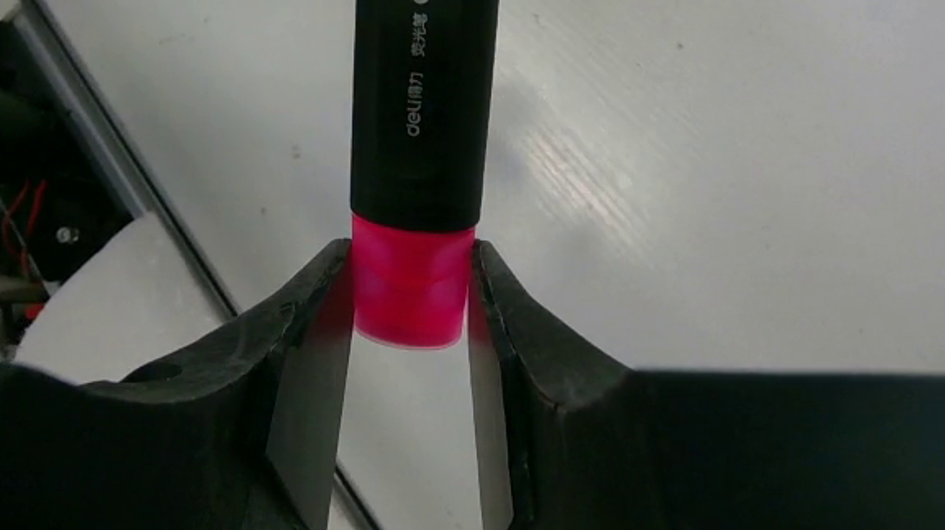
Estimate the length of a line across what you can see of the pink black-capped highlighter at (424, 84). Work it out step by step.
Physical size ≈ 2.6 cm
Endpoints: (354, 80), (490, 88)
Size in pixels = √((490 − 354)² + (88 − 80)²) = 136 px
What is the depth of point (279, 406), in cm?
7.2
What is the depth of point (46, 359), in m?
0.407
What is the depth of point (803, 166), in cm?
30.5
